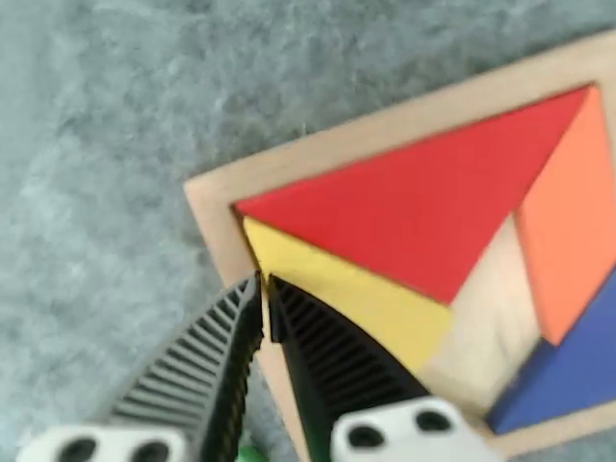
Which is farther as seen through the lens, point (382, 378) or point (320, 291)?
point (320, 291)

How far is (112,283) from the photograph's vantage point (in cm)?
13.1

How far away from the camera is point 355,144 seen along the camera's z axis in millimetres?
112

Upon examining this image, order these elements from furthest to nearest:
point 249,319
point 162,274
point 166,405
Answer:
point 162,274 > point 249,319 > point 166,405

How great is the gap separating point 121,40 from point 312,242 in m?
0.071

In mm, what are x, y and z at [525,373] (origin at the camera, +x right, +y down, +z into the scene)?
(68, 43, 136)

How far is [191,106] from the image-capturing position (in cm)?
11.5

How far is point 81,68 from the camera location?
0.113 meters

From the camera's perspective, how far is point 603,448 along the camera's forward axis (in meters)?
0.146

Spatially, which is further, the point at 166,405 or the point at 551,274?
the point at 551,274

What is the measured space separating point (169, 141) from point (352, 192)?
0.169ft

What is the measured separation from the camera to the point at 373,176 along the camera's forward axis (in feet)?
0.376

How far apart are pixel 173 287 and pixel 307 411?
62 mm

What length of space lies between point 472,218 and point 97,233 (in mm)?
106

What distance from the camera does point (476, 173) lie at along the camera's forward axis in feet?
0.373

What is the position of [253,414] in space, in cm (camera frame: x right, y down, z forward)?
(-1.8, 5.9, 14.4)

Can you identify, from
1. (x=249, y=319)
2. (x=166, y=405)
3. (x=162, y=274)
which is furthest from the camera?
(x=162, y=274)

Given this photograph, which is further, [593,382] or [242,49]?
[593,382]

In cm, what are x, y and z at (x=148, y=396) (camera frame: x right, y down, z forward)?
(-3.0, 3.1, 8.3)

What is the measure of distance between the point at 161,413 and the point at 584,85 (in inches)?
4.77

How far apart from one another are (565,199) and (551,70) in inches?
1.34

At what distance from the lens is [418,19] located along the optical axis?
0.106m

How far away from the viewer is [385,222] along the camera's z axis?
0.390 ft
